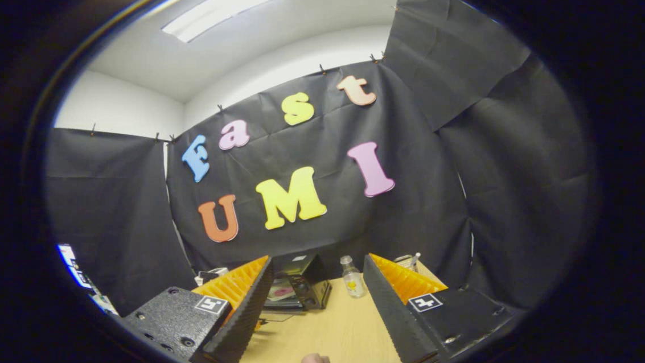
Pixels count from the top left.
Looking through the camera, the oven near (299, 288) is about 47 centimetres away.
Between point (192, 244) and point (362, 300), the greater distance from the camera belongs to point (192, 244).
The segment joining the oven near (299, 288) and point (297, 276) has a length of 5 centimetres.
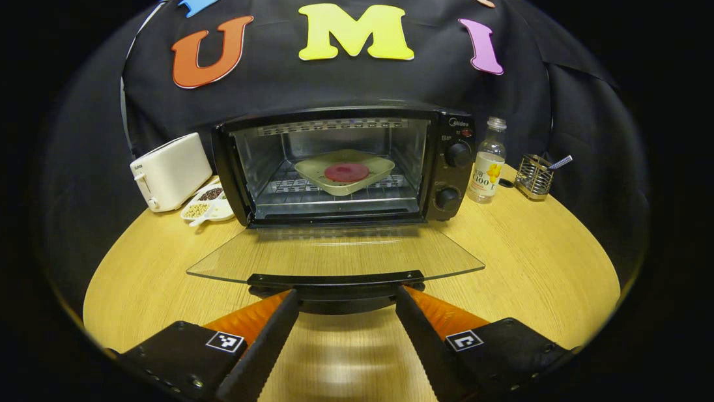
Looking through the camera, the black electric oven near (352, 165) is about 37 centimetres away.
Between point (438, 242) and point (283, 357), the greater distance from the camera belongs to point (438, 242).
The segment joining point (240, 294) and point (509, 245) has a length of 40 centimetres.
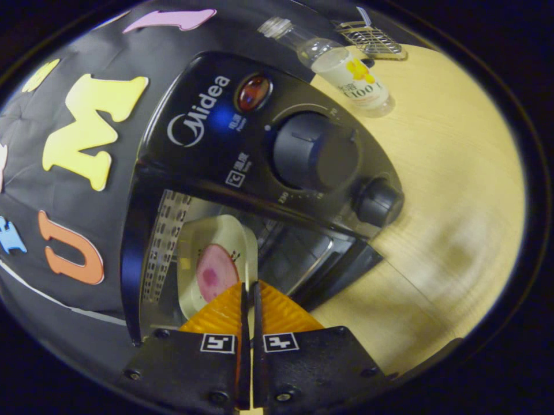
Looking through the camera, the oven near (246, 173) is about 7 centimetres away.
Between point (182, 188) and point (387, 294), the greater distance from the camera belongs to point (387, 294).
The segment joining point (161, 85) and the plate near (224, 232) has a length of 41 centimetres.
